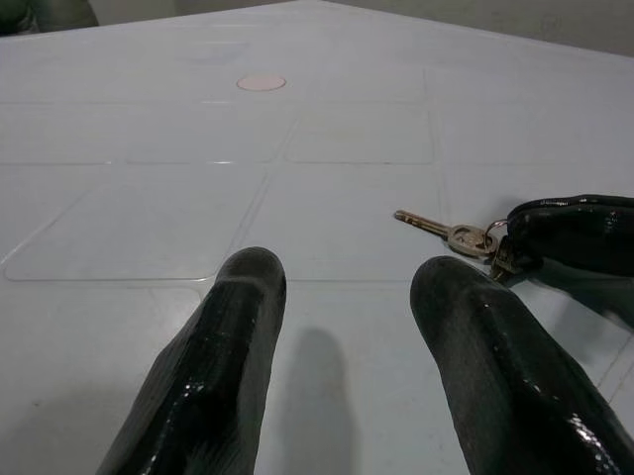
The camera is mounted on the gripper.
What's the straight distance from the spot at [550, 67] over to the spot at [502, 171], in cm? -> around 24.2 centimetres
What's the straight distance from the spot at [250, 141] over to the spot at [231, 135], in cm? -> around 1.9 centimetres
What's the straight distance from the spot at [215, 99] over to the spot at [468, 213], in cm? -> around 25.0 centimetres
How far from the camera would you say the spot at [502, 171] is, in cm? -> around 25.4 centimetres
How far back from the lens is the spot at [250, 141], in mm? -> around 294 millimetres
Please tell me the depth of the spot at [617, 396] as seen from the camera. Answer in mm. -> around 138 millimetres
